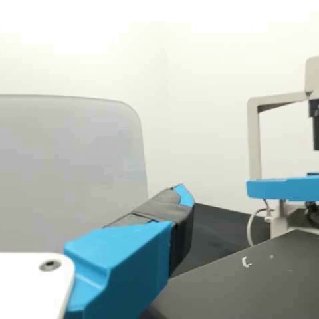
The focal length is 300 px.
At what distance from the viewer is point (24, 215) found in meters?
0.288

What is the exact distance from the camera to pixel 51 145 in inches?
12.19

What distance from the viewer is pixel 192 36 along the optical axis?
45.93 inches

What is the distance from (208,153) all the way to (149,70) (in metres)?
0.417

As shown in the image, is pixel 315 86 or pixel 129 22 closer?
pixel 315 86

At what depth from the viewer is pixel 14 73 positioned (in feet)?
2.910

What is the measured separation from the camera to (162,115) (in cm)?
128.0

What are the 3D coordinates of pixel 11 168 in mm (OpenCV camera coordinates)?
(-144, 9, 281)

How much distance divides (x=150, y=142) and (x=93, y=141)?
35.64 inches

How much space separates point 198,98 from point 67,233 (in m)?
0.951

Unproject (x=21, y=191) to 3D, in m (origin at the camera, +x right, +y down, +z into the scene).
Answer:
(-0.137, 0.031, 0.287)

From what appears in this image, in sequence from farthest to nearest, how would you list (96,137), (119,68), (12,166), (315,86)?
(119,68) > (315,86) > (96,137) > (12,166)

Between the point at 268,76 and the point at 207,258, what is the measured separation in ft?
1.953

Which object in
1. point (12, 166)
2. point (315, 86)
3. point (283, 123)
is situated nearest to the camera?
point (12, 166)

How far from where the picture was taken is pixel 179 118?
4.147 ft

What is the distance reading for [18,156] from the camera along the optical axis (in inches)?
11.26

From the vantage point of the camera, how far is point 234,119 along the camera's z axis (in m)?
1.076

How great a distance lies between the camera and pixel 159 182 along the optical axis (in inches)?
50.96

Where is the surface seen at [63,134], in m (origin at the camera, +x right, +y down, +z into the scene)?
(-0.106, -0.027, 0.320)

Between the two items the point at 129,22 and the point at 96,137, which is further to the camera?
the point at 129,22

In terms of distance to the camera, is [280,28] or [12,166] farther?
[280,28]

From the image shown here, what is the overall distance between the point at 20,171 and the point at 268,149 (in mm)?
828

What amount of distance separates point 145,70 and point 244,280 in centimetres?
99.0
